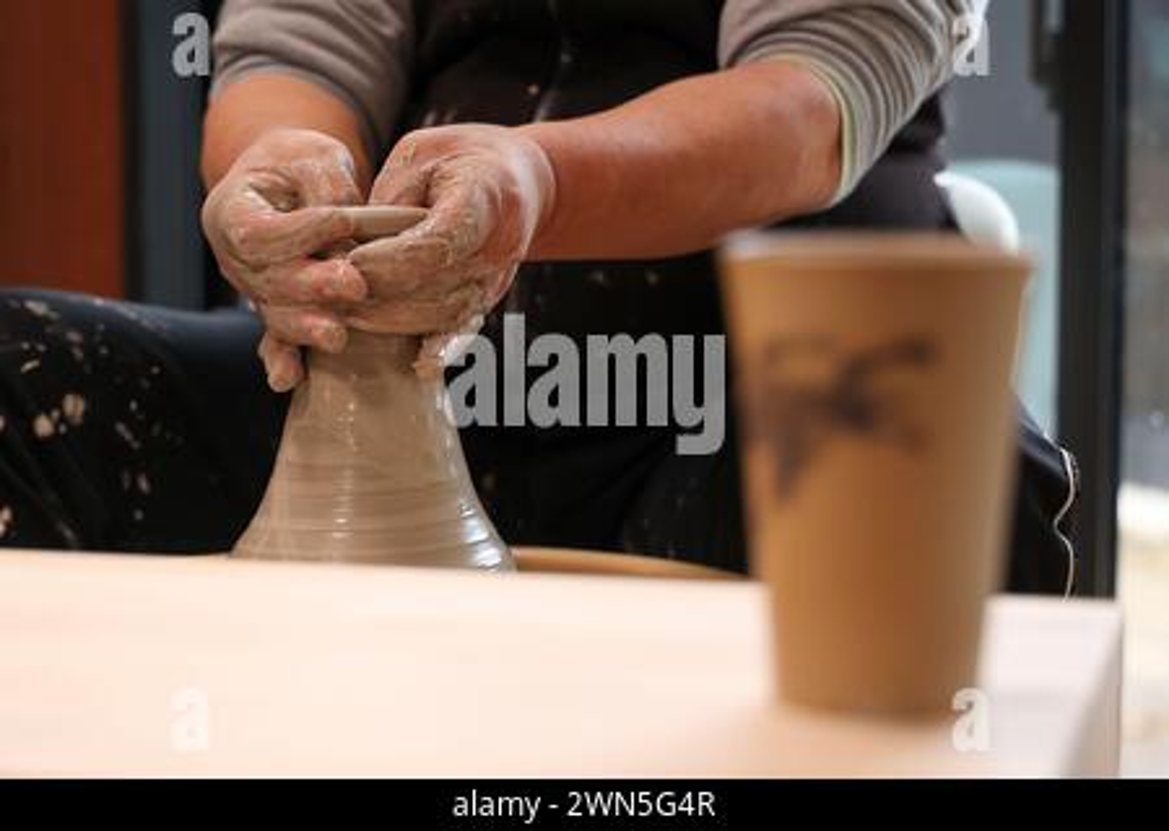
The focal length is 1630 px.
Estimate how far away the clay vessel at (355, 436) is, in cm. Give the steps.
Opposite edges: (231, 552), (510, 553)
Physical size ≈ 15.0 cm
Size in pixels = √((510 − 231)² + (553 − 552)²) = 279 px
Depth = focal length × physical size ÷ size in pixels = 1630 × 15.0 ÷ 279 = 87.6 cm
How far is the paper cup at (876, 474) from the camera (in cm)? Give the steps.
Opposite edges: (876, 233), (876, 716)
Physical size ≈ 13.6 cm
Size in pixels = 716 − 233 = 483 px
Depth = focal length × physical size ÷ size in pixels = 1630 × 13.6 ÷ 483 = 45.9 cm
